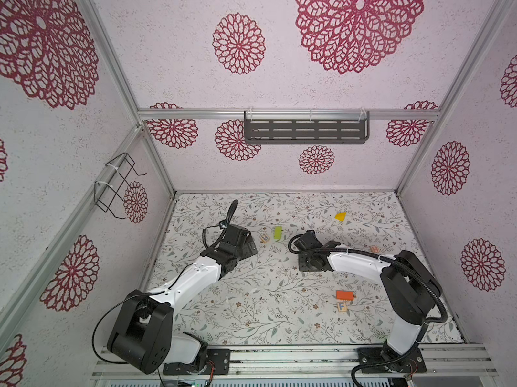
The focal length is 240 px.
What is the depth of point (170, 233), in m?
1.087
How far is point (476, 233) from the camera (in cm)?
82.1
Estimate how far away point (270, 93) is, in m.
0.902
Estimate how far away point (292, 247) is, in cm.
80.4
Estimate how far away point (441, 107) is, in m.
0.932
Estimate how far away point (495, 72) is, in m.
0.742
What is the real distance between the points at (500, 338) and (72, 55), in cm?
149.6
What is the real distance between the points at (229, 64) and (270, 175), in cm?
52.3
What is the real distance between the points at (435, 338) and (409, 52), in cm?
96.2
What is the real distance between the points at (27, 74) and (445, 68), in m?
1.208
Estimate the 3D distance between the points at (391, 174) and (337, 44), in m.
0.671
